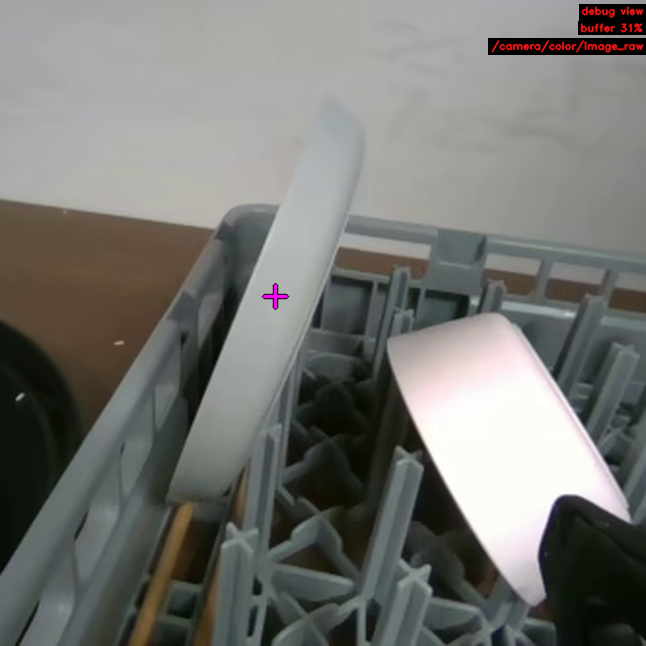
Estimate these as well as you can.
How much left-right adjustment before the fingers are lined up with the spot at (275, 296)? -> right: 1.4 centimetres
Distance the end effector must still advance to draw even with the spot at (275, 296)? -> 12.0 centimetres
